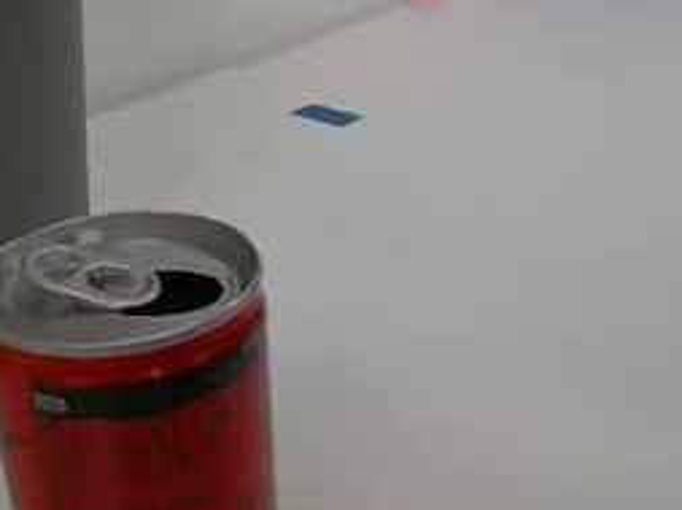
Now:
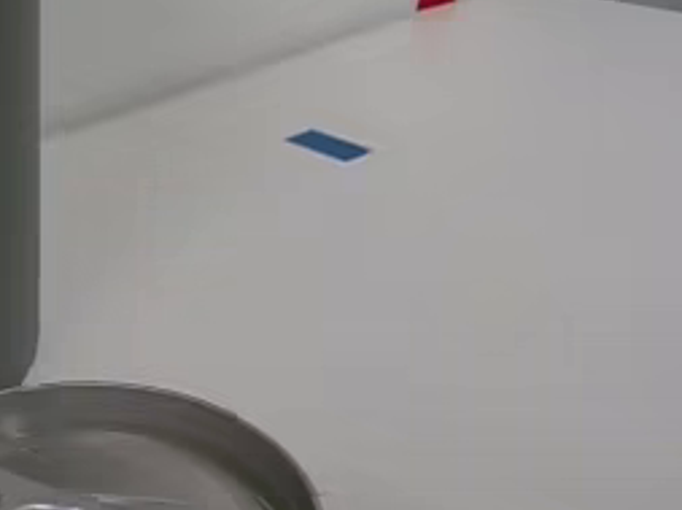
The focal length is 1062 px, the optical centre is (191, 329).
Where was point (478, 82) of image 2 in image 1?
[459, 57]
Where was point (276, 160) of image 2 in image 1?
[281, 128]
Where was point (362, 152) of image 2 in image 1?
[355, 119]
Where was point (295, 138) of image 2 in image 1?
[298, 111]
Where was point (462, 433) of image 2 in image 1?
[421, 317]
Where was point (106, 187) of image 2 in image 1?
[139, 156]
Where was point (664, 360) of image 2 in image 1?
[588, 261]
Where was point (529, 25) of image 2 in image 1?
[509, 7]
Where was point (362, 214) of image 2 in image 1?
[352, 167]
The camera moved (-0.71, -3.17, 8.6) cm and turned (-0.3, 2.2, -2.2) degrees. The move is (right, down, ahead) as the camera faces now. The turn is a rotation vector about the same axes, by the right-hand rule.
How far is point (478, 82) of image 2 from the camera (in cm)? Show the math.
Match in image 1: (459, 57)
Lens distortion: small
Without the rotation = (459, 57) rotated by (0.3, -2.2, 2.2) degrees = (427, 63)
Shift in x = 427 - 478 = -51 px
Pixels from centre = 427 - 191 = 236 px
Depth = (focal length * move right - pixels from centre * move ahead) / shift = (1062 * (-0.71) - 236 * 8.6) / (-51) = (-754.02 - 2029.6) / (-51) = -2783.62 / (-51) = 54.6 cm
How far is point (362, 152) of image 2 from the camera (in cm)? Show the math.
Match in image 1: (355, 119)
Lens distortion: small
Without the rotation = (355, 119) rotated by (0.3, -2.2, 2.2) degrees = (322, 120)
Shift in x = 322 - 362 = -40 px
Pixels from centre = 322 - 191 = 131 px
Depth = (focal length * move right - pixels from centre * move ahead) / shift = (1062 * (-0.71) - 131 * 8.6) / (-40) = (-754.02 - 1126.6) / (-40) = -1880.62 / (-40) = 47.0 cm
